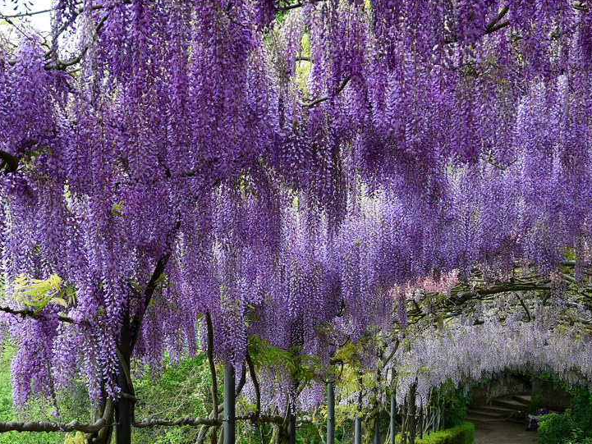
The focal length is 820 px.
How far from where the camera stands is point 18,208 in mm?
3125

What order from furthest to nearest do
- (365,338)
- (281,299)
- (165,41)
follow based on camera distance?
1. (365,338)
2. (281,299)
3. (165,41)

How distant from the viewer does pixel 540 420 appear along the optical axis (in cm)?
2506

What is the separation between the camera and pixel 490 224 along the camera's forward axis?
7579 millimetres

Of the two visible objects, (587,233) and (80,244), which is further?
(587,233)

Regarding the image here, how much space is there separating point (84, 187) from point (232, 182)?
4.39 feet

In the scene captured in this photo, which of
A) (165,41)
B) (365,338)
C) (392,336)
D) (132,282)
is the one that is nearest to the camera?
(165,41)

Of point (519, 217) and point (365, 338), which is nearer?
point (519, 217)

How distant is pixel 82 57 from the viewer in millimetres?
3009

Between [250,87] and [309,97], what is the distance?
1.92 ft

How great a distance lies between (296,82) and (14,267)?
163 centimetres

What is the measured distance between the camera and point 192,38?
2.83 meters

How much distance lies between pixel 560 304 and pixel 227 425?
197 inches

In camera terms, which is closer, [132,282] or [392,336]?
[132,282]

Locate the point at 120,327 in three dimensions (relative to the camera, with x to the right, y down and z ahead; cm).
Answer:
(-85, 51, 392)

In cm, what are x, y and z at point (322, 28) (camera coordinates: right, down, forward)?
(11, -85, 364)

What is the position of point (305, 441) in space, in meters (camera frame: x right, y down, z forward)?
(0.18, 4.15, 15.59)

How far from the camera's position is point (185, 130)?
3123 mm

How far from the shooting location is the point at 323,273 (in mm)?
7474

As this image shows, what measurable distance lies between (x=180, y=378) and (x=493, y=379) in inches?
758

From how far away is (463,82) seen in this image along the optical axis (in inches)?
157

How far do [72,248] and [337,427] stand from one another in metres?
15.2

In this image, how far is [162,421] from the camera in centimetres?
432
